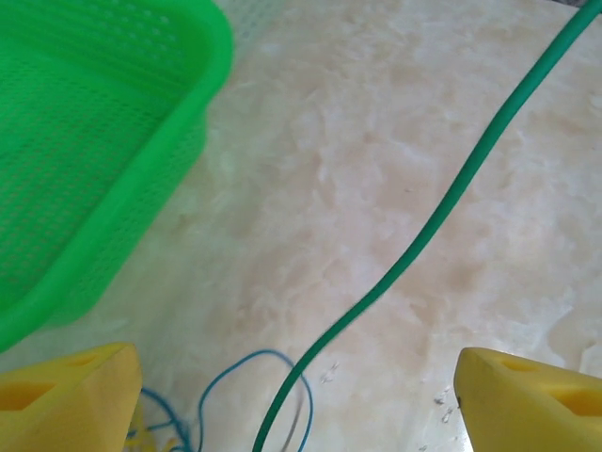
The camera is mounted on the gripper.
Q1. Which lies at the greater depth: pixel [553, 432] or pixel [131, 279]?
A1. Pixel [131, 279].

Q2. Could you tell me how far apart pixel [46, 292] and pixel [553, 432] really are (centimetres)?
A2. 18.4 centimeters.

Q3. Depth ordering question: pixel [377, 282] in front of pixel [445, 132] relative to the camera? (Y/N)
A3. Y.

